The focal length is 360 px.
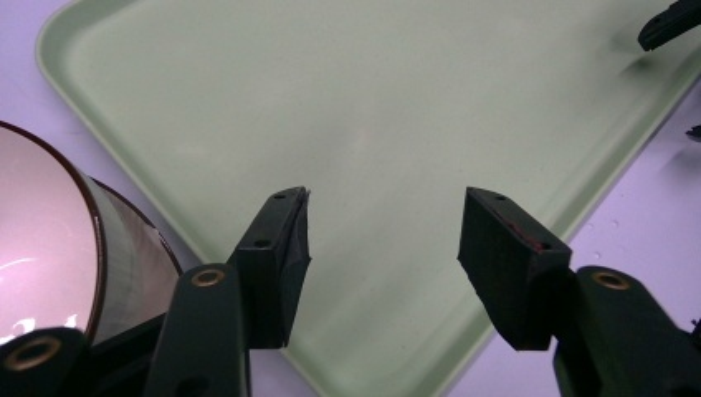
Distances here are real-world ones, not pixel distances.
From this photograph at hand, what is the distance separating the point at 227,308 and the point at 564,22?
276 mm

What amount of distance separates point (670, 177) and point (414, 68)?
0.535 feet

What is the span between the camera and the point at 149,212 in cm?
17.1

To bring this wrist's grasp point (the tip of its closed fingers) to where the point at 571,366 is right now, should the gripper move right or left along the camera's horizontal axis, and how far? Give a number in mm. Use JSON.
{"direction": "right", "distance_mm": 30}

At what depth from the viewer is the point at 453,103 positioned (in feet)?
0.681

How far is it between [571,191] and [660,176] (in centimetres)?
6.1

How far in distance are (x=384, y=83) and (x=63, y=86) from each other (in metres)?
0.167

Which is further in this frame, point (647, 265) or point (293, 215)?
point (647, 265)

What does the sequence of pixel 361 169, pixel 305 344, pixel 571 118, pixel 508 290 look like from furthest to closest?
pixel 571 118
pixel 361 169
pixel 305 344
pixel 508 290

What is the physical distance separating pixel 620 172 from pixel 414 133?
12.3 cm

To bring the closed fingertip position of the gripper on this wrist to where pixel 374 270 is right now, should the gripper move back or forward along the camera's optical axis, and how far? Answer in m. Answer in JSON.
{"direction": "forward", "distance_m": 0.059}

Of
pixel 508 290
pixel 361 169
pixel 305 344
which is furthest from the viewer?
pixel 361 169

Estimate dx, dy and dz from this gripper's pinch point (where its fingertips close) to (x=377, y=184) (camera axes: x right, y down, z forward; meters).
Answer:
(0.004, -0.015, 0.073)

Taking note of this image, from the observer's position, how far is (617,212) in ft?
0.647

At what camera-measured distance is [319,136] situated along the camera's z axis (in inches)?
7.56

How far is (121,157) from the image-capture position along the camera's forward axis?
0.556 ft

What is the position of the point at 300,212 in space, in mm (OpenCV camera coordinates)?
(-13, 4, 93)

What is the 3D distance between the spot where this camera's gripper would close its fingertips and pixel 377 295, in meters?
0.067

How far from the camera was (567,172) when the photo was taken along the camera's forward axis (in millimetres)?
200

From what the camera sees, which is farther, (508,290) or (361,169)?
(361,169)

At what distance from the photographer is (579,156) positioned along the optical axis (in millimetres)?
205

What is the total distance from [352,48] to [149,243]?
5.99 inches

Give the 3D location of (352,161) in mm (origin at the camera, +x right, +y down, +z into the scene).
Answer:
(1, -20, 189)

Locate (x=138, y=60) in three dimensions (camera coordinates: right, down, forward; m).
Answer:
(-0.116, -0.076, 0.195)

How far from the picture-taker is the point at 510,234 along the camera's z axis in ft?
0.254

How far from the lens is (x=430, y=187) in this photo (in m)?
0.189

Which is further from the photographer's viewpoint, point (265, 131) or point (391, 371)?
point (265, 131)
